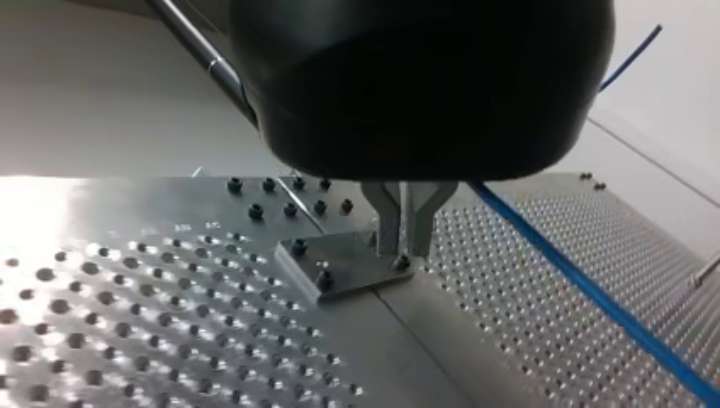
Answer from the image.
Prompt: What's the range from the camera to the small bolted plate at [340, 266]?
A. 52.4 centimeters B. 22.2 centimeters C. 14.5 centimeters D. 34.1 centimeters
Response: D

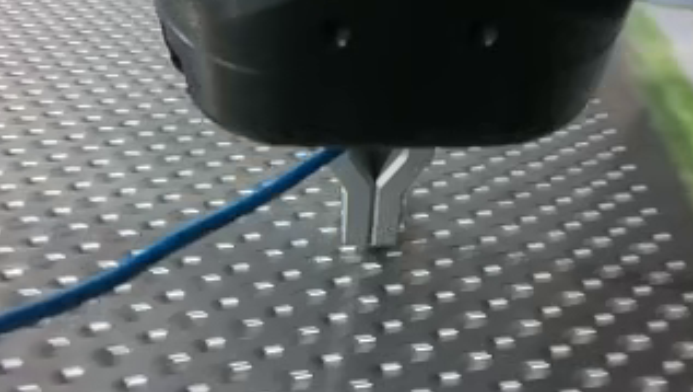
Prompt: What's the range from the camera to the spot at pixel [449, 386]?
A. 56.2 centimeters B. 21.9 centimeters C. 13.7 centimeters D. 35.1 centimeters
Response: B

